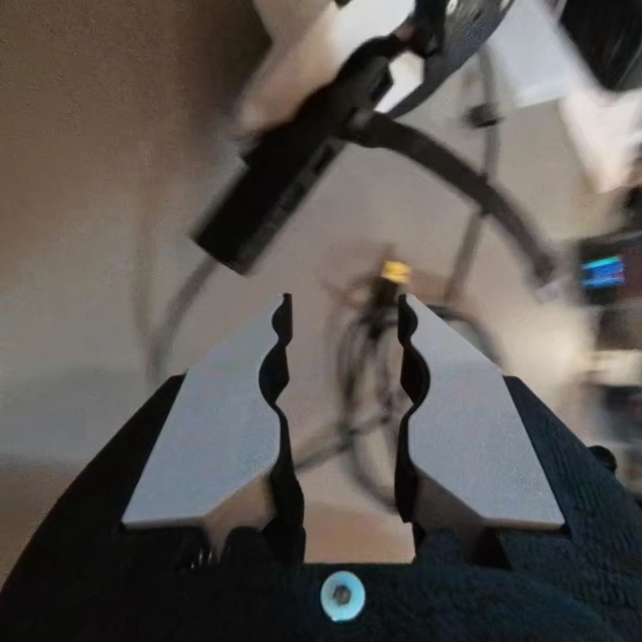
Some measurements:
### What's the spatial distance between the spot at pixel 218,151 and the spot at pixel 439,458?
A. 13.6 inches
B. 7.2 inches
B.

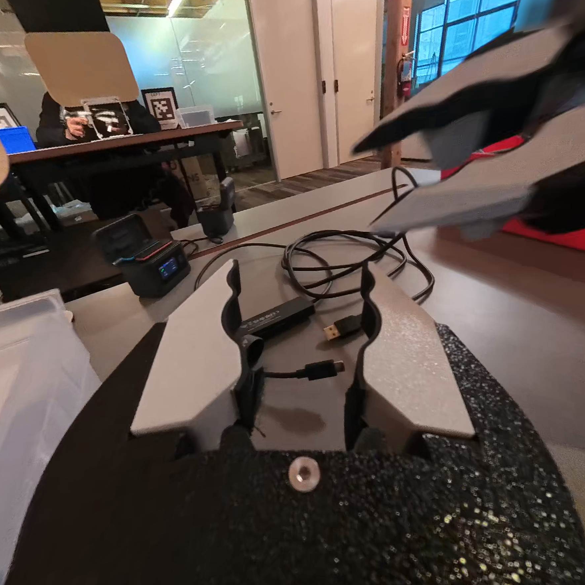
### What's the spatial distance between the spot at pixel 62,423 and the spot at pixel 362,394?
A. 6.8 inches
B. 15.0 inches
A.

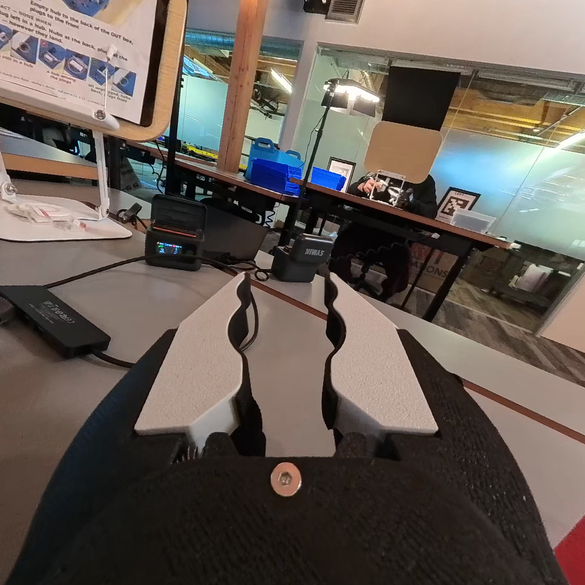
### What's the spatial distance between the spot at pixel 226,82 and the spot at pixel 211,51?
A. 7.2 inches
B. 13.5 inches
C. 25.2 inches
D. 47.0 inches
C.

